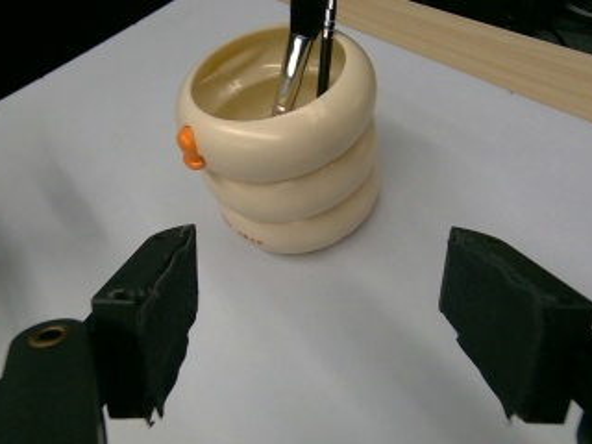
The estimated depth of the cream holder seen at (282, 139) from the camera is 18 centimetres.
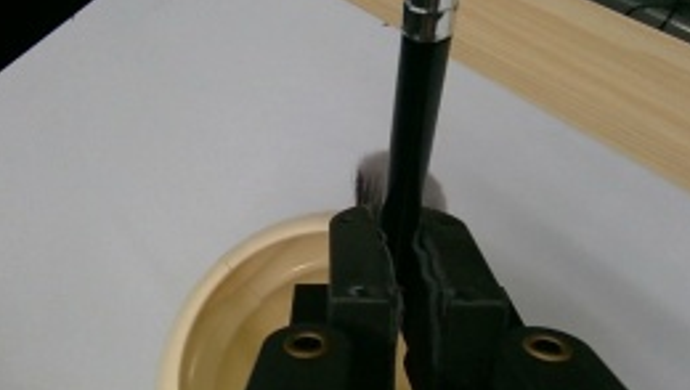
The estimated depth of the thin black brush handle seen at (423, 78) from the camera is 8 centimetres.
